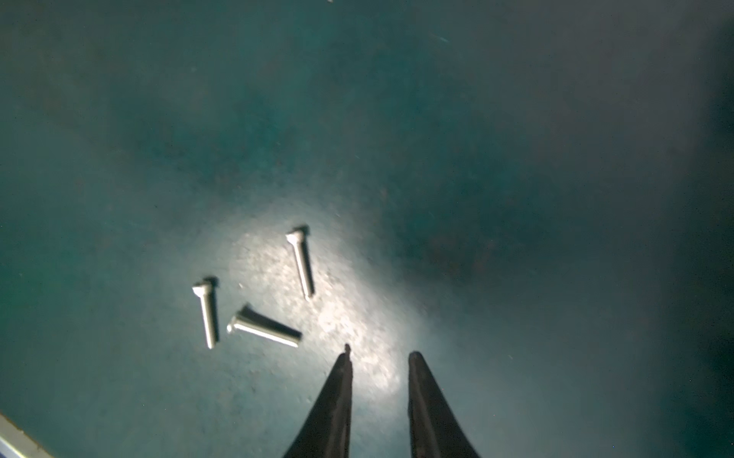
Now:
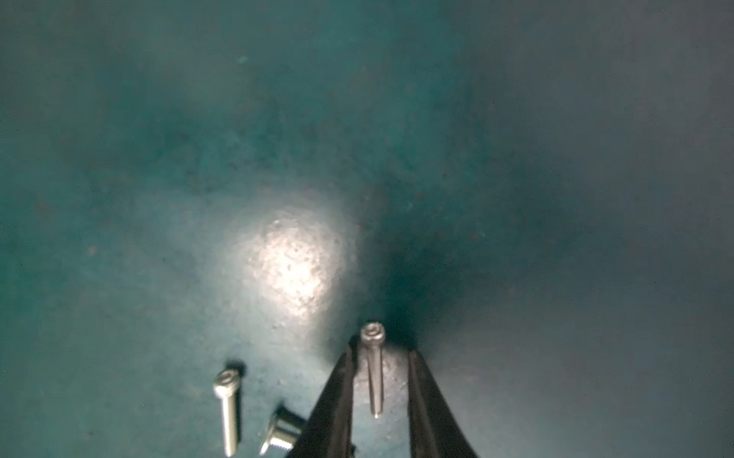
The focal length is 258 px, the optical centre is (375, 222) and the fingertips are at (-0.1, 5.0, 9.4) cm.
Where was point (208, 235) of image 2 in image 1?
[182, 185]
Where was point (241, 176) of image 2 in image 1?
[199, 141]
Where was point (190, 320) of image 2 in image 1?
[175, 247]
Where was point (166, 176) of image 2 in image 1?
[153, 149]
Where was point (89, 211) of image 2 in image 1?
[108, 179]
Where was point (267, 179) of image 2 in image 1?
[216, 142]
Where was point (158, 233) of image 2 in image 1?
[150, 189]
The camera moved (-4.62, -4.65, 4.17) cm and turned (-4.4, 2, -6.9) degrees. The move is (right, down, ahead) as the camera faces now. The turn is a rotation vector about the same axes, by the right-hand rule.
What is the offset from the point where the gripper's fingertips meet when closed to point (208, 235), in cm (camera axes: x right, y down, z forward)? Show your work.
In image 1: (182, 185)
Lens distortion: small
Corrected for the turn = (182, 185) rotated by (4.4, -2, 6.9) degrees = (171, 139)
Parallax in y = 139 - 235 = -96 px
Pixels from centre = 139 - 222 = -83 px
Depth = (focal length · move down - pixels from centre · move ahead) / parallax = (258 · (-4.65) - (-83) · 4.17) / (-96) = (-1199.7 - (-346.11)) / (-96) = -853.59 / (-96) = 8.9 cm
Right of the camera = (x - centre x) · depth / focal length = (208 - 375) · 8.9 / 258 = -5.8 cm
Down from the camera = (y - centre y) · depth / focal length = (235 - 222) · 8.9 / 258 = 0.4 cm
Offset = (right, down, depth) - fingertips = (-5.8, 0.4, 8.9) - (-0.1, 5.0, 9.4) = (-5.7, -4.6, -0.5) cm
Between the fingers? no
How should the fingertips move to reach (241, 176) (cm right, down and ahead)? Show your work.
In image 1: (199, 141)
Lens distortion: small
Corrected for the turn = (199, 141) rotated by (4.4, -2, 6.9) degrees = (193, 94)
Parallax in y = 94 - 176 = -82 px
Pixels from centre = 94 - 222 = -128 px
Depth = (focal length · move down - pixels from centre · move ahead) / parallax = (258 · (-4.65) - (-128) · 4.17) / (-82) = (-1199.7 - (-533.76)) / (-82) = -665.94 / (-82) = 8.1 cm
Right of the camera = (x - centre x) · depth / focal length = (241 - 375) · 8.1 / 258 = -4.2 cm
Down from the camera = (y - centre y) · depth / focal length = (176 - 222) · 8.1 / 258 = -1.4 cm
Offset = (right, down, depth) - fingertips = (-4.2, -1.4, 8.1) - (-0.1, 5.0, 9.4) = (-4.1, -6.4, -1.3) cm
Between the fingers? no
